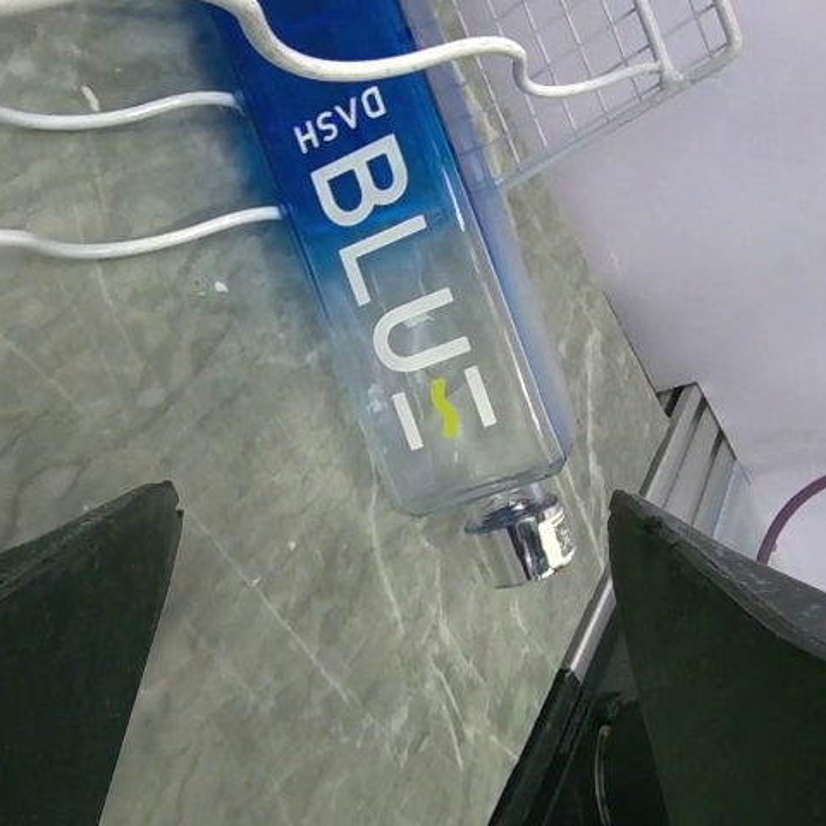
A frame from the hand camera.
Q: lateral offset of the bottle seen at (417, 291) from the end effector's fingertips. Answer in a sentence.
The side-to-side move that centers the gripper on the bottle seen at (417, 291) is 0.4 cm right.
Along the direction of approach, how far does the aluminium rail seen at (708, 465) lie ahead of the tips? Answer in a sentence.
Measured along the approach axis, the fingertips are short of the aluminium rail seen at (708, 465) by 21.7 cm.
Right or left: which way to slide the gripper toward the aluminium rail seen at (708, 465)? Answer in a sentence.
In this image, the aluminium rail seen at (708, 465) sits on the gripper's right.
Project the fingertip-to-bottle seen at (417, 291) vector onto the approach axis: how long is it? Answer in a sentence.
The bottle seen at (417, 291) lies ahead of the gripper tips, along the gripper axis, by 9.2 cm.
